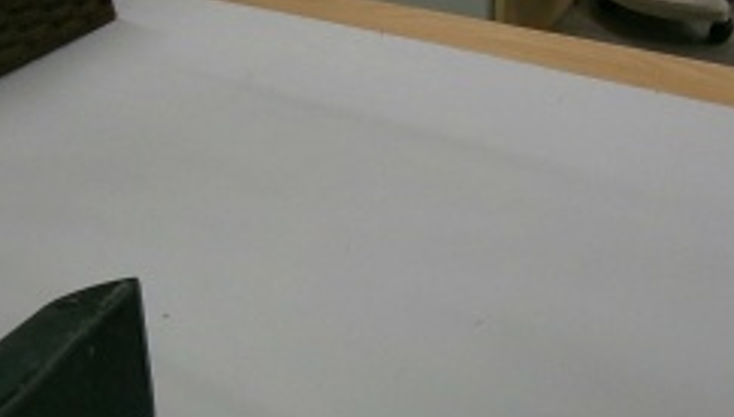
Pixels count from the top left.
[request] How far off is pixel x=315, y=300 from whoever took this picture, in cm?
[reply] 28.5
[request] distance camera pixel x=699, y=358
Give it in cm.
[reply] 24.3
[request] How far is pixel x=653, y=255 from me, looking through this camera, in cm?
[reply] 28.8
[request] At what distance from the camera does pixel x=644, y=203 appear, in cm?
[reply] 31.7
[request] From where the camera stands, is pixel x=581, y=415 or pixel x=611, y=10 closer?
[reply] pixel x=581, y=415
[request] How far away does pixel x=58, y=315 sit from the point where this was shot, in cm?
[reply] 8.0
